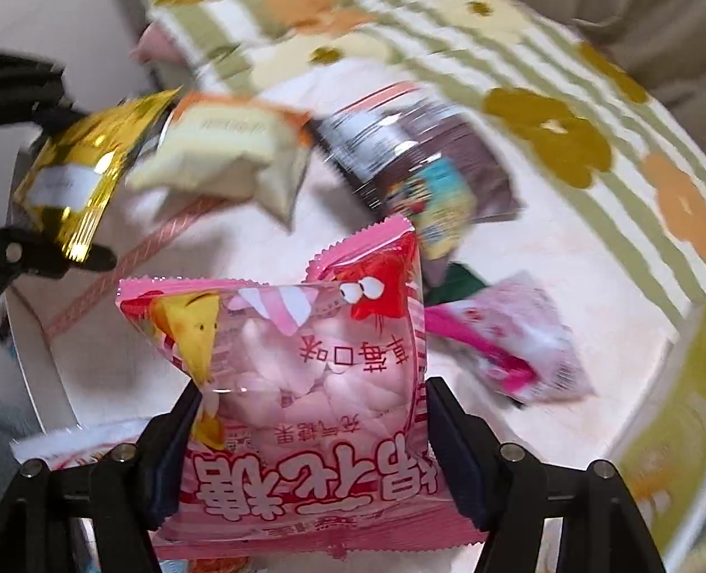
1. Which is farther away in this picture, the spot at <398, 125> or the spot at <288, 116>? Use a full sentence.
Of the two, the spot at <398, 125> and the spot at <288, 116>, the farther is the spot at <288, 116>.
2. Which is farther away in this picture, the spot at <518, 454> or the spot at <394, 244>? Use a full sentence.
Of the two, the spot at <518, 454> and the spot at <394, 244>, the farther is the spot at <394, 244>.
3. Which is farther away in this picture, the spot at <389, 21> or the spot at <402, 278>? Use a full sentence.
Of the two, the spot at <389, 21> and the spot at <402, 278>, the farther is the spot at <389, 21>.
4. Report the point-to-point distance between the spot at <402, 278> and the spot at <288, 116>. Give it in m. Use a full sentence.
Between the spot at <402, 278> and the spot at <288, 116>, the distance is 0.173 m.
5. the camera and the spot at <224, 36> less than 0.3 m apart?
No
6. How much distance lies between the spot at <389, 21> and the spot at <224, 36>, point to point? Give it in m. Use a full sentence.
The spot at <224, 36> lies at a distance from the spot at <389, 21> of about 0.391 m.
